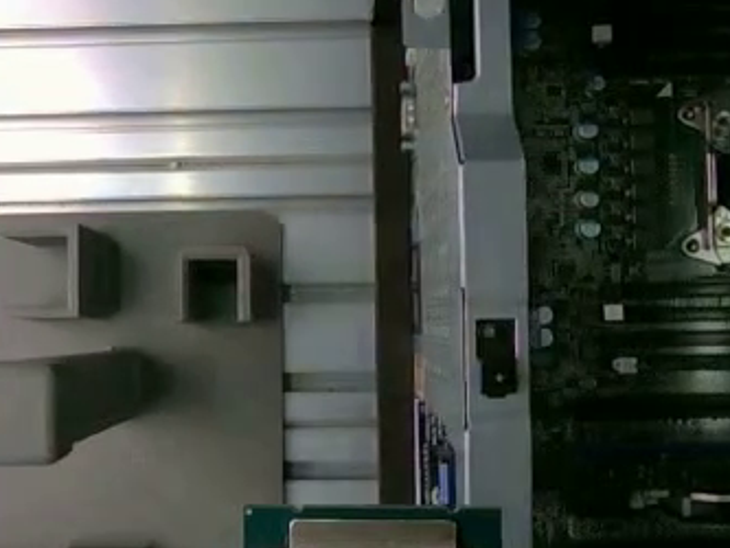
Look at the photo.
[INFO] camera range to pixel [544, 402]: 14.6 inches.
[INFO] distance camera to pixel [660, 395]: 14.6 inches.
[INFO] depth reading for pixel [417, 281]: 13.6 inches.
